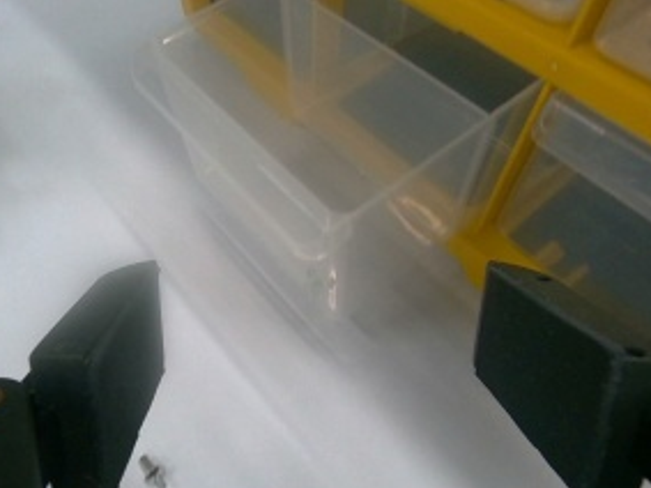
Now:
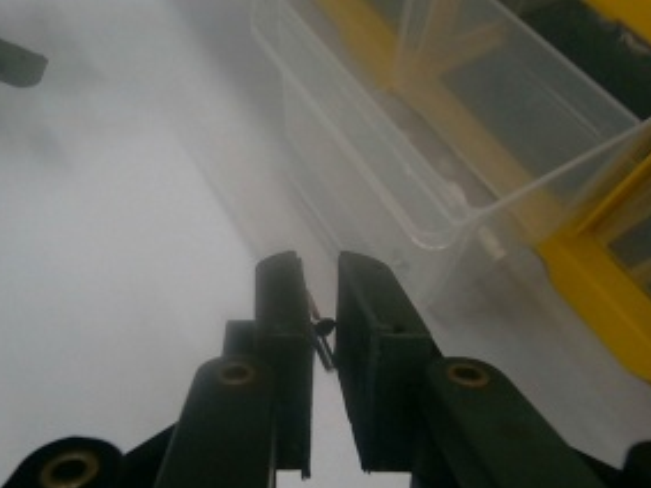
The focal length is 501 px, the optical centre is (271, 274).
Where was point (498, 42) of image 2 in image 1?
[365, 63]
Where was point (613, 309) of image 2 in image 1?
hidden
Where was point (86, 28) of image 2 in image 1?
[2, 104]
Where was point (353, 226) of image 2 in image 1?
[274, 253]
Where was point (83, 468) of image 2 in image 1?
on the gripper
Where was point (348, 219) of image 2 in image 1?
[269, 247]
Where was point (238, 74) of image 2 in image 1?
[152, 127]
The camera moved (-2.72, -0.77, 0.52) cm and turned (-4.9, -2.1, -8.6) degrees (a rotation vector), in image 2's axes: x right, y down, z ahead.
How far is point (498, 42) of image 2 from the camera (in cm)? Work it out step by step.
In image 1: (365, 63)
Lens distortion: small
Corrected for the turn = (365, 63) rotated by (4.9, 2.1, 8.6) degrees = (424, 28)
Parallax in x = 424 − 498 = -74 px
Pixels from centre = 424 − 271 = 153 px
Depth = (focal length × move right − pixels from centre × move ahead) / parallax = (501 × (-2.72) − 153 × 0.52) / (-74) = (-1362.72 − 79.56) / (-74) = -1442.28 / (-74) = 19.5 cm
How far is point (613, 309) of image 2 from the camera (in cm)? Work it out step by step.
In image 1: hidden, so can't triangulate
Depth by eye ≈ 20.6 cm
